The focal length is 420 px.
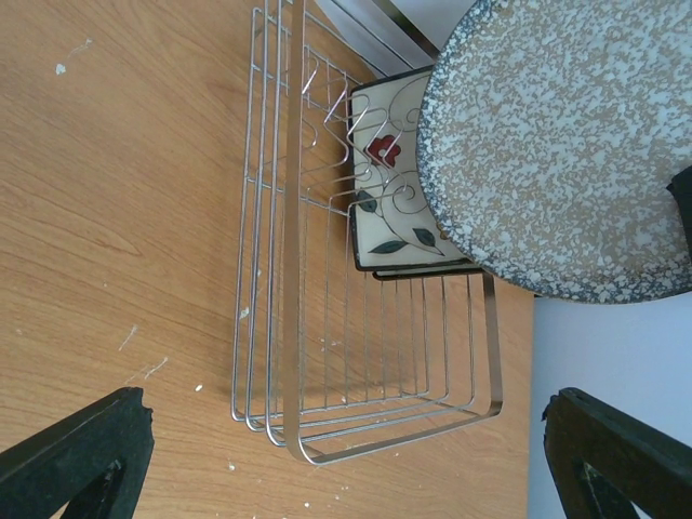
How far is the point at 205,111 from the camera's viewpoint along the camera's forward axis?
0.363m

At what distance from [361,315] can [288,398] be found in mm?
235

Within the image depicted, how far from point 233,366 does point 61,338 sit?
0.128 metres

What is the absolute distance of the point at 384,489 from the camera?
0.469m

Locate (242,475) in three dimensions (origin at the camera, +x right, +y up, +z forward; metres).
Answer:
(-0.081, -0.174, 0.342)

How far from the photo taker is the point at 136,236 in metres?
0.305

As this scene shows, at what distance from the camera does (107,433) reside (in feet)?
0.256

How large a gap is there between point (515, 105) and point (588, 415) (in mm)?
317

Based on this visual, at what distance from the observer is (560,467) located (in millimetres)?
87

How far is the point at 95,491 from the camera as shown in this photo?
0.080 meters

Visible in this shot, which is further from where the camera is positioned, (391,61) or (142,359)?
(391,61)

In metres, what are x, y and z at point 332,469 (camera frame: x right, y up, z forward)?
(-0.010, -0.207, 0.416)

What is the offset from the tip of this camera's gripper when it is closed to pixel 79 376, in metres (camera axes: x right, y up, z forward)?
(-0.169, -0.039, 0.171)

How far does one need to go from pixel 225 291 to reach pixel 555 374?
30.75 inches

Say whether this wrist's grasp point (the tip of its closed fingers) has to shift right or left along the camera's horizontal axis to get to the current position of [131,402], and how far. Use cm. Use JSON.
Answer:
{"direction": "left", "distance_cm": 4.5}

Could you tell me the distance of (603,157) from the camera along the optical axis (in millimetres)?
296

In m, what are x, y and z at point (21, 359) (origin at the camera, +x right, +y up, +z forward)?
(-0.189, -0.058, 0.245)

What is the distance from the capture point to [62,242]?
269 mm

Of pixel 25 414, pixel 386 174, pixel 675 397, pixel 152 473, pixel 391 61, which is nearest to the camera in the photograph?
pixel 25 414

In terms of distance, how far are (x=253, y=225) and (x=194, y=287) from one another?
77mm

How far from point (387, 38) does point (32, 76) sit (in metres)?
0.366

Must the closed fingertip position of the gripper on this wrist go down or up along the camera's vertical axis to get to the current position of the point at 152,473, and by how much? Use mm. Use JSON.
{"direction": "down", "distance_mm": 112}

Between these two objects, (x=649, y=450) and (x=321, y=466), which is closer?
(x=649, y=450)

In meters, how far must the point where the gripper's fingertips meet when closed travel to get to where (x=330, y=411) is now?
0.351

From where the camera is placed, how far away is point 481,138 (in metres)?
0.353

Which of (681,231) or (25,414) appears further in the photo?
(681,231)

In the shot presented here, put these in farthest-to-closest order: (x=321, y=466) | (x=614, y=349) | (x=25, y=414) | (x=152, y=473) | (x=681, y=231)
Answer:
1. (x=614, y=349)
2. (x=321, y=466)
3. (x=152, y=473)
4. (x=681, y=231)
5. (x=25, y=414)
